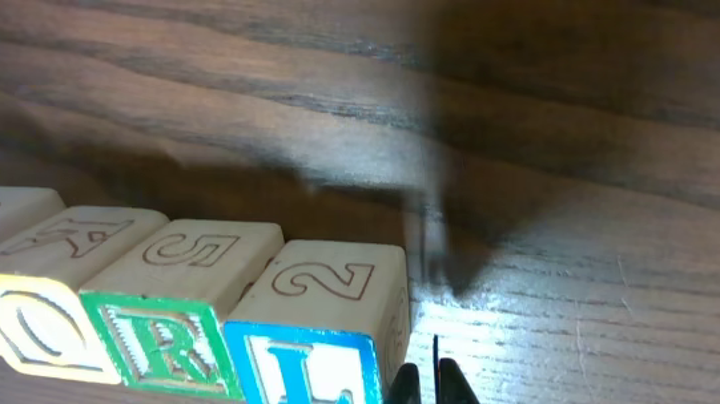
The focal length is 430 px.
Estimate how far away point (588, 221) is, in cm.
9.1
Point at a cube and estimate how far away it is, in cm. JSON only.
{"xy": [51, 258], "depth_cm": 8.9}
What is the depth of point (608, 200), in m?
0.088
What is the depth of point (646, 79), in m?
0.076
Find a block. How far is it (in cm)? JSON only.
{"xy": [317, 327], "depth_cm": 7.8}
